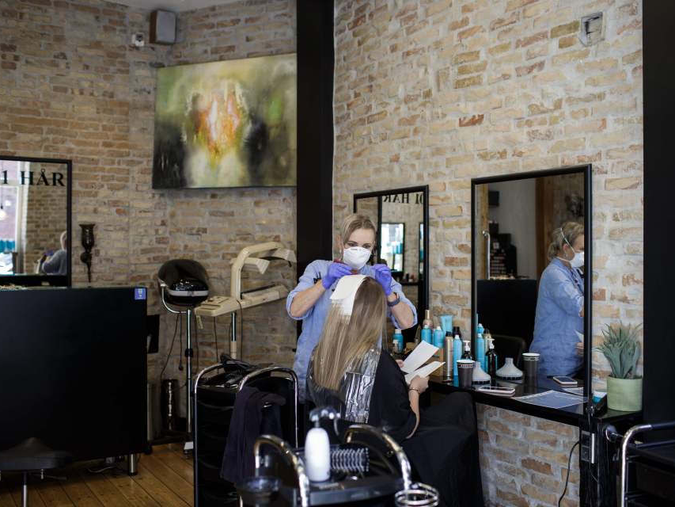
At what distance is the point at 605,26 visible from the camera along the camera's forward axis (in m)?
3.18

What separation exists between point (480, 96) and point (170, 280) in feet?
8.87

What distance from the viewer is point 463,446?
3.14 meters

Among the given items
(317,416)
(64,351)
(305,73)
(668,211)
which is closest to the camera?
(317,416)

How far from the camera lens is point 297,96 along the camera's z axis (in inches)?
207

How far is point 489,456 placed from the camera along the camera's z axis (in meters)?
3.87

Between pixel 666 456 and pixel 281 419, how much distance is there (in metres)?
1.78

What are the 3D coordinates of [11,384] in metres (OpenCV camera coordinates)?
(-1.93, 0.78, 4.19)

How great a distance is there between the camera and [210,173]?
224 inches

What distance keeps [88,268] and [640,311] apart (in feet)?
14.1

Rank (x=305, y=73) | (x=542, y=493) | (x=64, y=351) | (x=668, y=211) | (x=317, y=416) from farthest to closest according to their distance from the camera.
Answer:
(x=305, y=73)
(x=64, y=351)
(x=542, y=493)
(x=668, y=211)
(x=317, y=416)

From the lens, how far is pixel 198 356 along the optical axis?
5835mm

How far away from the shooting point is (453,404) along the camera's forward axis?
333cm

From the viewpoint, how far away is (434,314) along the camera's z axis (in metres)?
4.19

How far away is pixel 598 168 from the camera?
127 inches

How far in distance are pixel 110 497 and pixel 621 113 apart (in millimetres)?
3542

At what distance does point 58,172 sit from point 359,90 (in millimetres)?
2588

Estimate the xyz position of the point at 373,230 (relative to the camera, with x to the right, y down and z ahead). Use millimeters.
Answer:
(190, -120, 3768)

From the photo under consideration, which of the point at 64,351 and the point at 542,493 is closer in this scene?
the point at 542,493

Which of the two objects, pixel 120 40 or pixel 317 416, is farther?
pixel 120 40

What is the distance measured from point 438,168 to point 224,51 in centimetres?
254

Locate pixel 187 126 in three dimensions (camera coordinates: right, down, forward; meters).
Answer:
(-1.22, -1.04, 5.79)

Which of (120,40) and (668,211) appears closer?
(668,211)
